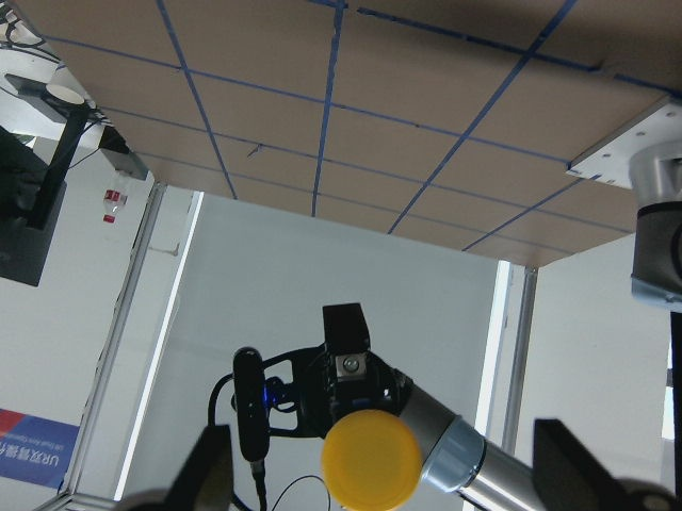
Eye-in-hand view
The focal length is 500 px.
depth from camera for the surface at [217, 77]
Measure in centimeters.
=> Its depth is about 81.8 cm.
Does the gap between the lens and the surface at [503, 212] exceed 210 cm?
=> Nope
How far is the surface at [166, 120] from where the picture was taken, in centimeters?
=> 103.4 cm or so.
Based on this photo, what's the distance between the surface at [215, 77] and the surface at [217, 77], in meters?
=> Around 0.004 m.
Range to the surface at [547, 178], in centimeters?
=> Somewhere near 94.0 cm.
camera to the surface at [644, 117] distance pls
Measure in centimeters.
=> Estimated at 67.4 cm.
